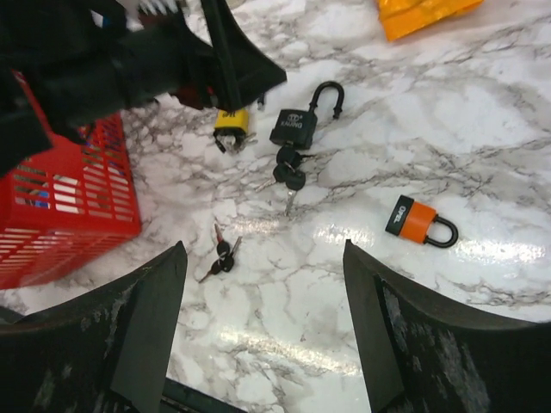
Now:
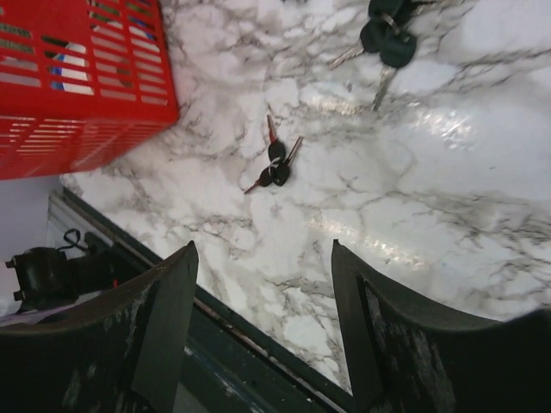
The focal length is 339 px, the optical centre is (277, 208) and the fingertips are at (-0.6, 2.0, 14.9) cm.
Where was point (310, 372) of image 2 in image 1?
out of view
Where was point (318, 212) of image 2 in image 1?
[256, 288]
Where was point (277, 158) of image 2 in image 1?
[224, 253]
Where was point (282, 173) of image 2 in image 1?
[228, 263]
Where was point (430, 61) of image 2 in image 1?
[314, 186]
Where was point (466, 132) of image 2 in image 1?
[339, 224]
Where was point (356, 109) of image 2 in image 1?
[275, 216]
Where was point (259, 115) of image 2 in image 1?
[208, 224]
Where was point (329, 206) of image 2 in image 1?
[264, 282]
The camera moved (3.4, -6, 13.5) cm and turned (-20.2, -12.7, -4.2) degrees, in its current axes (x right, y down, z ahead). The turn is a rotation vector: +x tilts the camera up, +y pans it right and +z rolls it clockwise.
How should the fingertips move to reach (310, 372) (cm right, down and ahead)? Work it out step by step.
Same point in image 1: out of view, so can't triangulate
Depth ~ 35.3 cm
Right of the camera ~ 3.4 cm
Down from the camera ~ 17.3 cm
Offset = (right, down, depth) - fingertips = (3.4, 17.3, 35.3) - (-0.6, 2.0, 14.9) = (4.0, 15.3, 20.4) cm
Between the fingers? no
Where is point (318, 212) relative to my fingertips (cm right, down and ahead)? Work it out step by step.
Same point in image 1: (256, 288)
Lens distortion: small
Without the rotation = (256, 288) rotated by (20.2, 12.7, 4.2) degrees = (331, 168)
Shift in y = 168 - 212 = -44 px
Pixels from centre = 168 - 208 = -40 px
Depth = (focal length * move down - pixels from centre * move ahead) / shift = (339 * (-6) - (-40) * 13.5) / (-44) = (-2034 - (-540)) / (-44) = -1494 / (-44) = 34.0 cm
Right of the camera = (x - centre x) * depth / focal length = (318 - 277) * 34.0 / 339 = 4.1 cm
Down from the camera = (y - centre y) * depth / focal length = (212 - 208) * 34.0 / 339 = 0.4 cm
Offset = (right, down, depth) - fingertips = (4.1, 0.4, 34.0) - (-0.6, 2.0, 14.9) = (4.7, -1.6, 19.1) cm
Between the fingers? no
